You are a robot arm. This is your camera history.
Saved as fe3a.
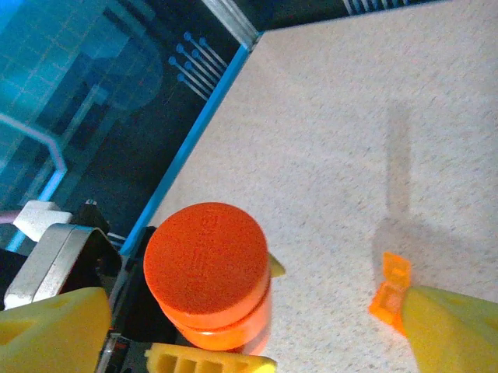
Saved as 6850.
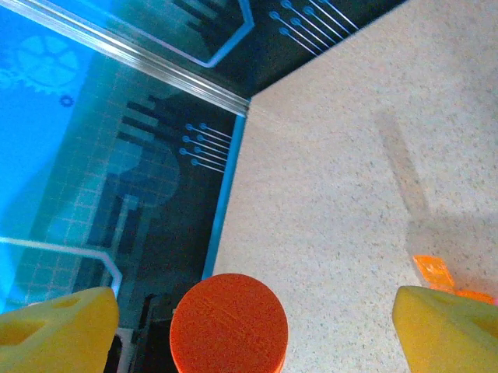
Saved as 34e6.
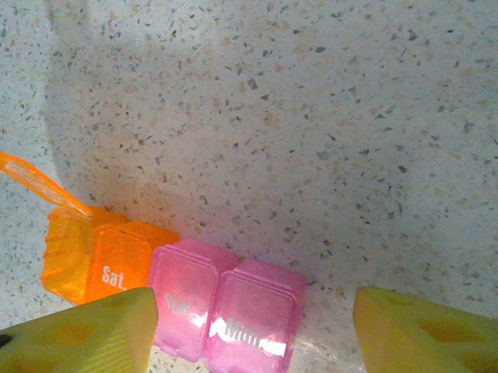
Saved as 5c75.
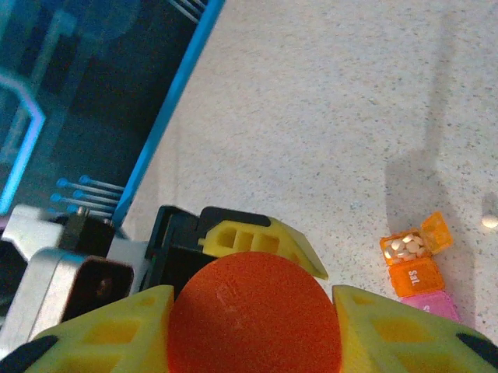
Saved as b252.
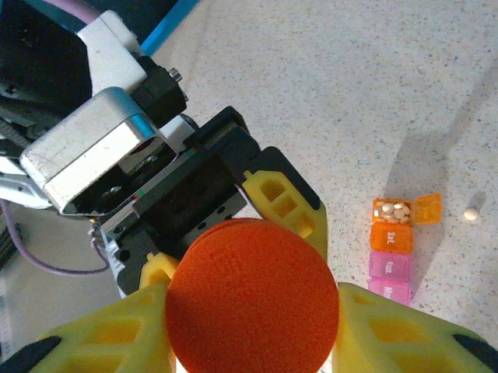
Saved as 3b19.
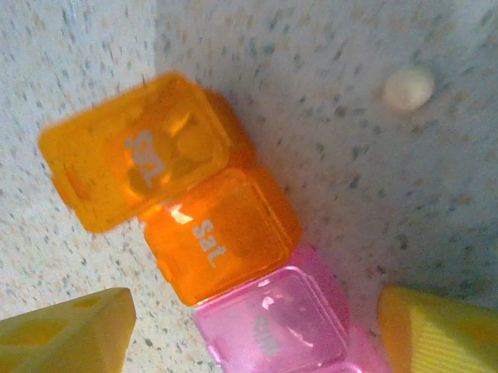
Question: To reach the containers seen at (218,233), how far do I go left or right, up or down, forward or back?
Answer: It's 0.010m left, 0.025m up and 0.001m forward.

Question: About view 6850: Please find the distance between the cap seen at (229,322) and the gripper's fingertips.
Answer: About 0.045m from the cap seen at (229,322).

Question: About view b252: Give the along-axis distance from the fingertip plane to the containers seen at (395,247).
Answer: 0.185m.

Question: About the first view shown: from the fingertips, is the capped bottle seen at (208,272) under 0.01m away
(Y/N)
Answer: N.

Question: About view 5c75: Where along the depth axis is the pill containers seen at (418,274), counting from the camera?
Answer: Somewhere near 0.269m.

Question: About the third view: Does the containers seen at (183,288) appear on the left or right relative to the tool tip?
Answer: Left, no doubt.

